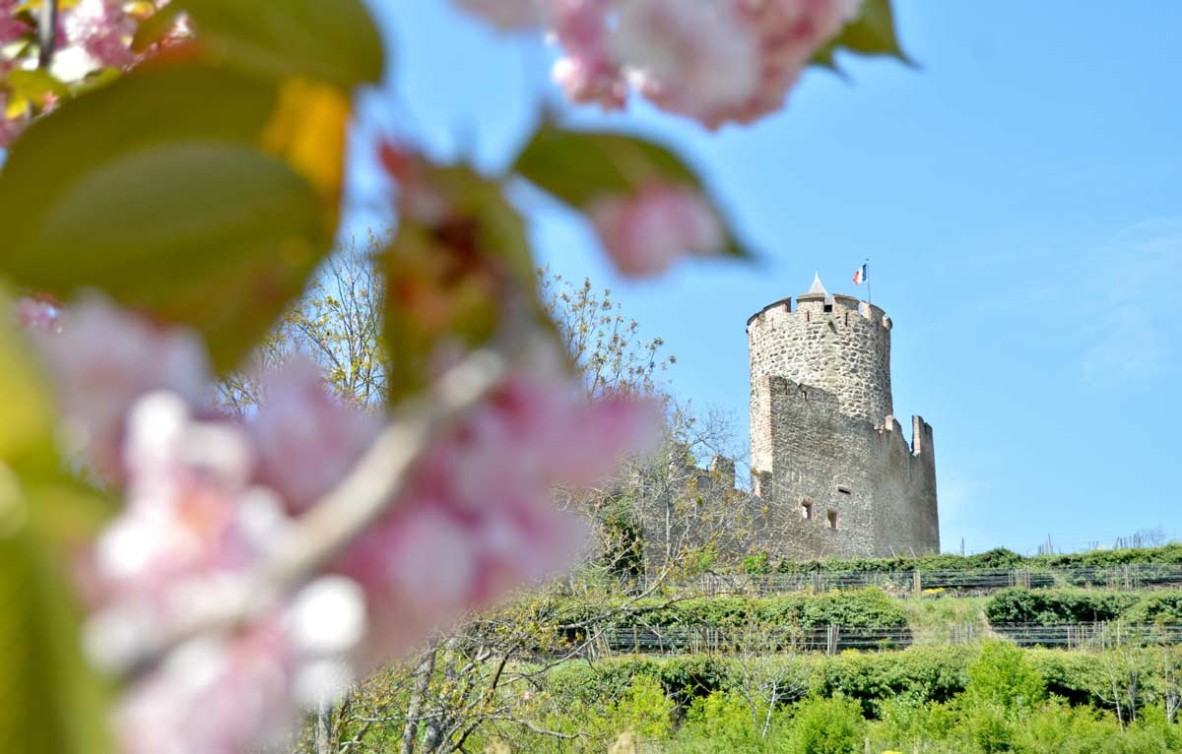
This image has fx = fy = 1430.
(1) How wide does the blurred green leaf at (453,277) measure (metres)?
Solution: Around 0.048 metres across.
(2) Could you estimate how far the blurred green leaf at (453,277) is from the camera (metres)?
Solution: It's roughly 0.406 metres from the lens.
(3) Estimate the distance between the camera and the tree branch at (335,511). (in metres)
Solution: The depth is 0.348 metres.
(4) How far apart, point to point, are the pink blossom at (490,505) and the blurred green leaf at (453,277) (metres)?
Solution: I get 0.069 metres.
